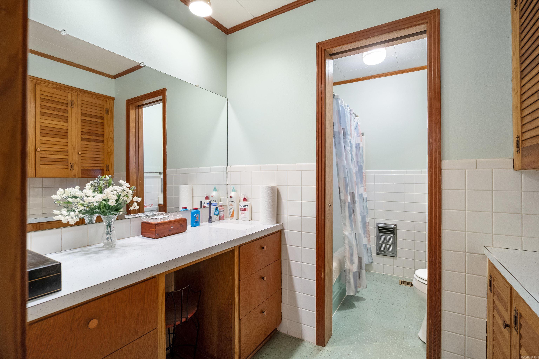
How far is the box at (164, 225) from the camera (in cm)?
148.8
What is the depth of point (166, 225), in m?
1.44
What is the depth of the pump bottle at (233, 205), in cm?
200.7
